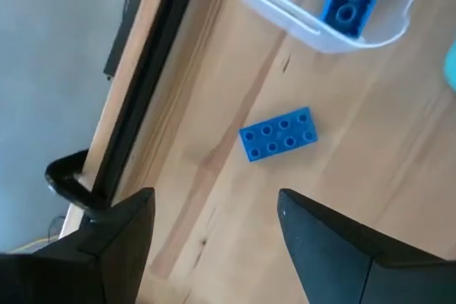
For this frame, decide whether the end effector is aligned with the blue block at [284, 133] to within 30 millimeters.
no
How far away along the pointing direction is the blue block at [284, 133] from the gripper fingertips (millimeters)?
142 millimeters
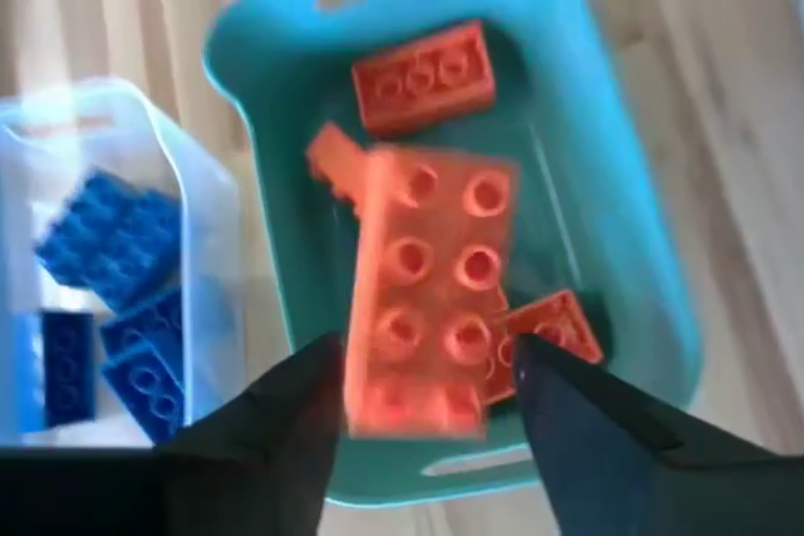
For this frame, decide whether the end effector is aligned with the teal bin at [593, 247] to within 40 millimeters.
no
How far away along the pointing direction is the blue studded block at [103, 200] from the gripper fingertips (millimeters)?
166 millimeters
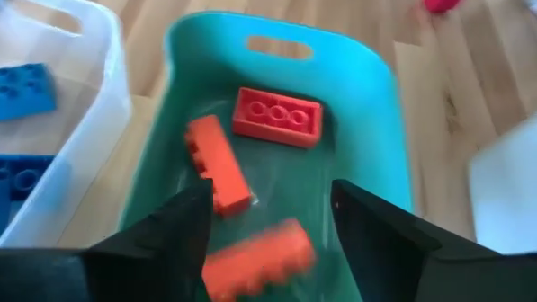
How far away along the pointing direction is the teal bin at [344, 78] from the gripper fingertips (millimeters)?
116 millimeters
